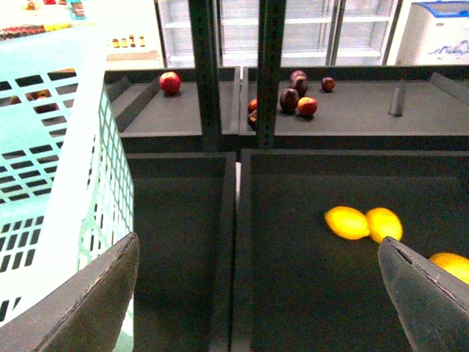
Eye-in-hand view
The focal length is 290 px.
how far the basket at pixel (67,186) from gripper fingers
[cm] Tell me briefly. The distance separating the basket at pixel (67,186) from the fingertips is 12.6 cm.
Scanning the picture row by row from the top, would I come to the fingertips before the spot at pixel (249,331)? Yes.
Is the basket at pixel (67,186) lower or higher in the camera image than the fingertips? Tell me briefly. The basket at pixel (67,186) is higher in the camera image.
